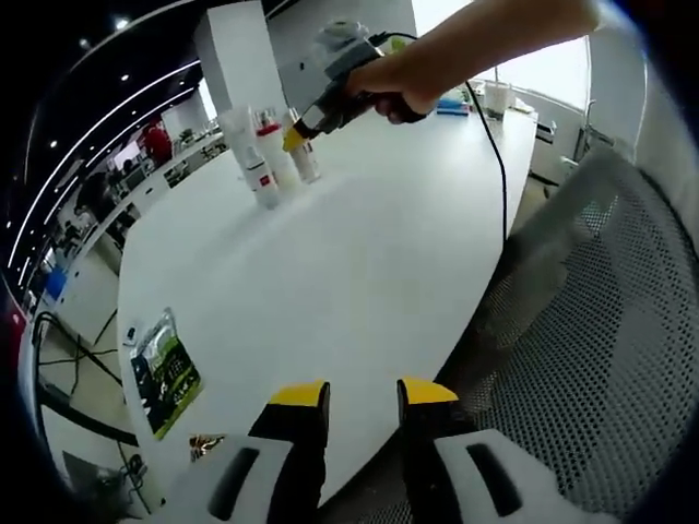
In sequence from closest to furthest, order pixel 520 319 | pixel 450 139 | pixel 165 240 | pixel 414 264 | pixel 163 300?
pixel 520 319
pixel 414 264
pixel 163 300
pixel 165 240
pixel 450 139

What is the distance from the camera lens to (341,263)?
0.826 feet

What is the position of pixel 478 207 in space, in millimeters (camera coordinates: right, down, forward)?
(166, -96, 282)

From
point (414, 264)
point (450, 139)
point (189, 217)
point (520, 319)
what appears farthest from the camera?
point (450, 139)

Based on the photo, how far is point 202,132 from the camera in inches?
130.60

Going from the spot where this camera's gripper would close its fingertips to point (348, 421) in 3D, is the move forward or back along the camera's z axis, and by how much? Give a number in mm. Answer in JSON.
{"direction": "forward", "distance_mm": 24}

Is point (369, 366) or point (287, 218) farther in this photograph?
point (287, 218)

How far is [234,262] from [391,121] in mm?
283

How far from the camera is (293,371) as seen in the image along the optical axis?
0.180 metres

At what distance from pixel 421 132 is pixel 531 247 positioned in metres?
0.488

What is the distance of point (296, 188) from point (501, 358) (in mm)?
403

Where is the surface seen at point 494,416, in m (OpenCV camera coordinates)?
(0.099, 0.103, 0.125)

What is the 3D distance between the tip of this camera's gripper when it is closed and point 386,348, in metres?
0.064

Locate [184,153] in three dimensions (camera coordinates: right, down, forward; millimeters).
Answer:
(-2116, -1482, 1866)

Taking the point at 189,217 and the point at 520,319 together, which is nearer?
the point at 520,319

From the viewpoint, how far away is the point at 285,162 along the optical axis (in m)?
0.338

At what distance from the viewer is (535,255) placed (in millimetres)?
191

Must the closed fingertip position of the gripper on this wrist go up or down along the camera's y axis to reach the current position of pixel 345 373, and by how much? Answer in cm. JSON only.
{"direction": "down", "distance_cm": 2.8}

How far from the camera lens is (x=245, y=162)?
0.979 feet

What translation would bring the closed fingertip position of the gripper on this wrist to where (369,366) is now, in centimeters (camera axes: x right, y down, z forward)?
(1.0, 2.1, 5.1)

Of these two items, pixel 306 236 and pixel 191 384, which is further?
pixel 306 236

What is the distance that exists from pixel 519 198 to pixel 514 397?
30.5 centimetres

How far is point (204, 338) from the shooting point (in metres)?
0.211

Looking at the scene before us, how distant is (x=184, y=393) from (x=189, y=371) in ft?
0.087

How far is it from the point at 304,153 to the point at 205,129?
5.465m

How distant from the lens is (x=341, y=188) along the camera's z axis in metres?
0.362

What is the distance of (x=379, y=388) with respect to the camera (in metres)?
0.163
